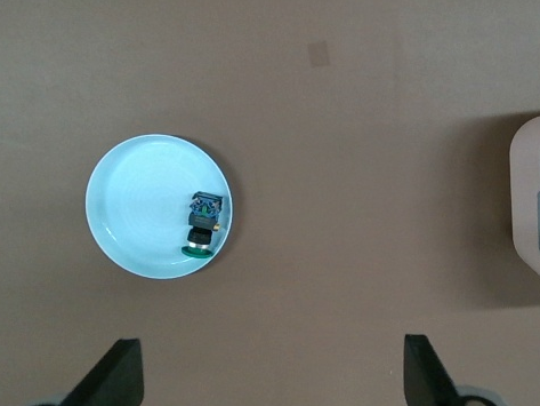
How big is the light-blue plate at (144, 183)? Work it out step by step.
Physical span ≈ 18.1 cm
Opposite edges: (86, 206), (231, 206)
Apparent span = 231 − 86 = 145 px
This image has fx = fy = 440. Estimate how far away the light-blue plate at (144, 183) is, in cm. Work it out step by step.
Depth = focal length × physical span / apparent span = 440 × 18.1 / 145 = 54.9 cm
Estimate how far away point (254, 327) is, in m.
0.594
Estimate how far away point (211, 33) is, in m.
0.541
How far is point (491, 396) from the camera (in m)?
0.608
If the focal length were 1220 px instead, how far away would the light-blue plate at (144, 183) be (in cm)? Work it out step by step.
Depth = focal length × physical span / apparent span = 1220 × 18.1 / 145 = 152.3 cm
